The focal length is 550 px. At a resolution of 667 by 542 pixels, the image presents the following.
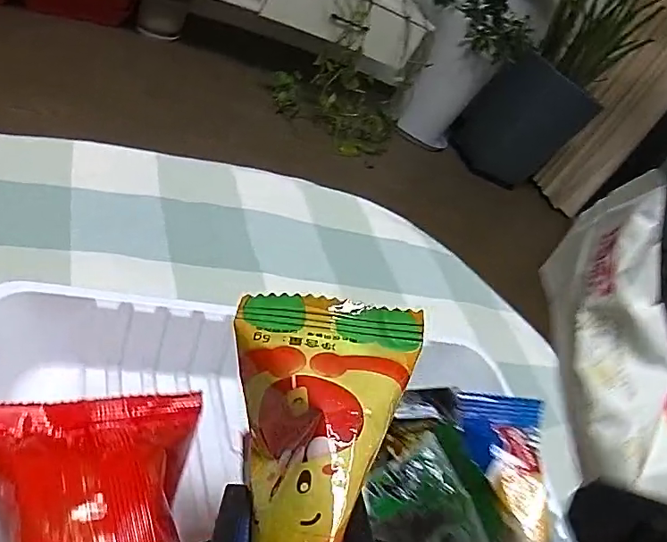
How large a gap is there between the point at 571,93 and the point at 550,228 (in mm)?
685

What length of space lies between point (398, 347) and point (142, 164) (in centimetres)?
29.7

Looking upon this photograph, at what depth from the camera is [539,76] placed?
2.001m

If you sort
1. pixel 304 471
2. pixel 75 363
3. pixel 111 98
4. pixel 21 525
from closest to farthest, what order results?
pixel 304 471 < pixel 21 525 < pixel 75 363 < pixel 111 98

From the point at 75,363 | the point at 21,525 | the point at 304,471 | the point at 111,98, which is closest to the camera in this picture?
the point at 304,471

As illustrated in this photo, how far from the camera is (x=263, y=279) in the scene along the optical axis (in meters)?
0.342

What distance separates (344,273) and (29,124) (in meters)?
1.188

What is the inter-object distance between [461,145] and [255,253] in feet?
7.132

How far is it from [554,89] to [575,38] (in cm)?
26.8

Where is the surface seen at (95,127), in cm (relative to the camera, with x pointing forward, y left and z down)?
(133.2, 61.4, -40.1)

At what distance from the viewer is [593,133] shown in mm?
2415

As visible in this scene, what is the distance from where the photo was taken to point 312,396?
0.352 ft

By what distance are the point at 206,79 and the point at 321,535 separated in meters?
1.885

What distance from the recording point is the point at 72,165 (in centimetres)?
32.5

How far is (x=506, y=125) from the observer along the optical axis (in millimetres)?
2177

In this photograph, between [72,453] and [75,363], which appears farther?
[75,363]

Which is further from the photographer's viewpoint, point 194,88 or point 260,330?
point 194,88

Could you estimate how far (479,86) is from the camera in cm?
214.5

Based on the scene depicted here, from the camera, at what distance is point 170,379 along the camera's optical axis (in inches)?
9.89

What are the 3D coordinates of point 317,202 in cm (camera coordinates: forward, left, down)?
(43.9, 1.2, -5.5)

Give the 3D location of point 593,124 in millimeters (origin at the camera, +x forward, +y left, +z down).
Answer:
(2387, -1244, -744)

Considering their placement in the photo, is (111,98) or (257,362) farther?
(111,98)

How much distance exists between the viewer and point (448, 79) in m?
2.088
